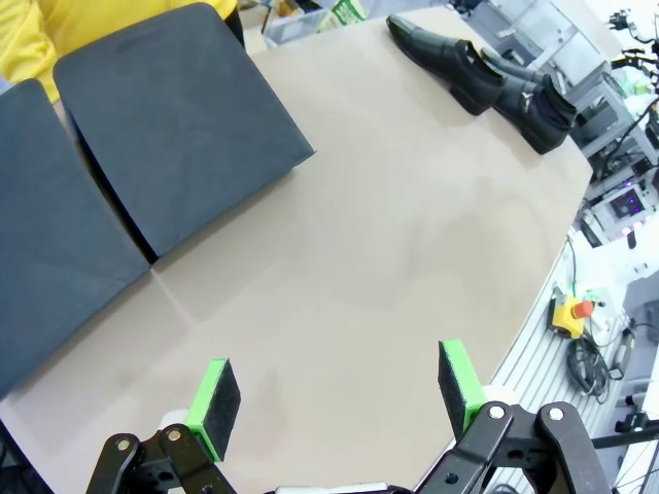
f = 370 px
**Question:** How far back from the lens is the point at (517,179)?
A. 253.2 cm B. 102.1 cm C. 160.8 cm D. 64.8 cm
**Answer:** D.

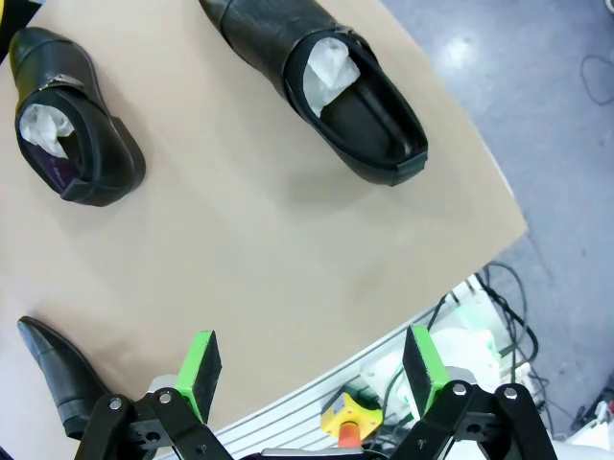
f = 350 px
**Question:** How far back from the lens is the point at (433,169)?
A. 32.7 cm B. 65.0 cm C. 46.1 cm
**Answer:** A.

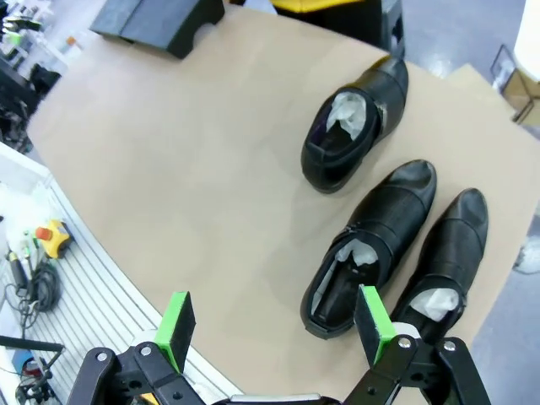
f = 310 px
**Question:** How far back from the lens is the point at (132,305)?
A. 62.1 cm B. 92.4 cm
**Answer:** A.

